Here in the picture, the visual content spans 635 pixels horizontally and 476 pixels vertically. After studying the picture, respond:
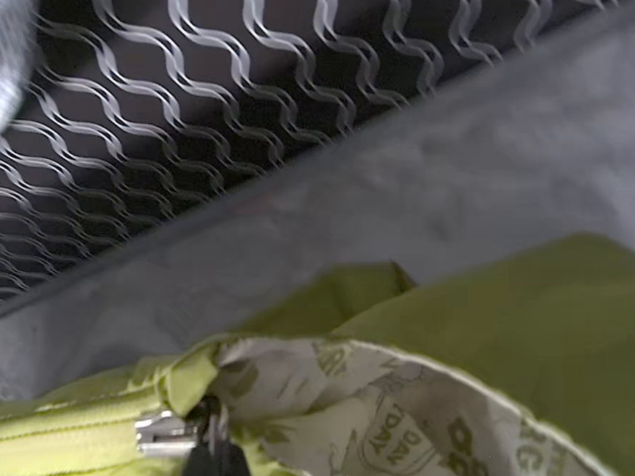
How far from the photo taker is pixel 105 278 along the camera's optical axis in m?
0.606

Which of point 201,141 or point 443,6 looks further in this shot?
point 201,141

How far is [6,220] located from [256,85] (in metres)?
0.375

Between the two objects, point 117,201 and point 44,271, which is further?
point 44,271

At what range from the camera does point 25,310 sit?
678 mm

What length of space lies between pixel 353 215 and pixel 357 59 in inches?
5.07

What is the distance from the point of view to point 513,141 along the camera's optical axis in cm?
41.0

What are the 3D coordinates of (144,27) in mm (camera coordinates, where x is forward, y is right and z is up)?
(354, -136, 156)

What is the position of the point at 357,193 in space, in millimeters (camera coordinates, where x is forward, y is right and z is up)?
(462, 33, 40)

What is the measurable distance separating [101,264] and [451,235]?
450 millimetres

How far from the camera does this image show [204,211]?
560 mm

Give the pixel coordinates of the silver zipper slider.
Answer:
(164, 435)

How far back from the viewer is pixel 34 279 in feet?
2.302

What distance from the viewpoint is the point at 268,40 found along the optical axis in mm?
389

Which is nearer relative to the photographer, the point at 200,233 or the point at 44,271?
the point at 200,233

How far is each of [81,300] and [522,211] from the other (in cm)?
52.3

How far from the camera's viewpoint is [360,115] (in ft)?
1.609

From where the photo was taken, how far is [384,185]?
0.451 metres
